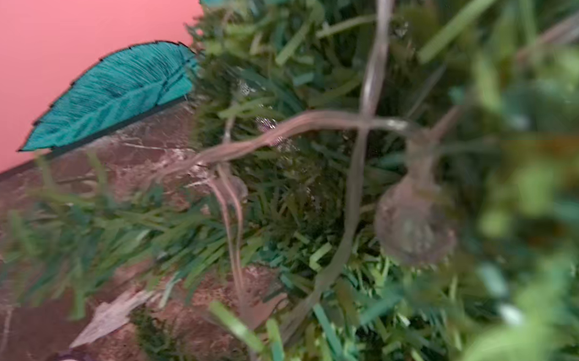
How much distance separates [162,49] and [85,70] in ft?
0.328

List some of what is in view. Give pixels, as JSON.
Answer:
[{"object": "string light", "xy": [367, 96]}]

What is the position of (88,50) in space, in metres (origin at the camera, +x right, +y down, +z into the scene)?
(-0.223, -0.137, 0.435)

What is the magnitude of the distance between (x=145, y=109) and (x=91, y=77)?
8.5 centimetres

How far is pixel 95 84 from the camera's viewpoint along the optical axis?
0.459m

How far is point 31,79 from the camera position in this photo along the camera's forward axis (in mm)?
406

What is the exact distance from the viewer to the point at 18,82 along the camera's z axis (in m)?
0.400

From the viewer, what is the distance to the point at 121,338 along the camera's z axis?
0.298 meters

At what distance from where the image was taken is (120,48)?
46.1 centimetres

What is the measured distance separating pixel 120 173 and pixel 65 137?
107 mm

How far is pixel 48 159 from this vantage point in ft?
1.348

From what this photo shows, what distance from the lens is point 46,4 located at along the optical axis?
1.263 ft

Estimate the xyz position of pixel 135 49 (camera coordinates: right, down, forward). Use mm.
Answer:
(-188, -152, 476)

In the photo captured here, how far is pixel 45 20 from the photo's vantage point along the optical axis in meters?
0.391
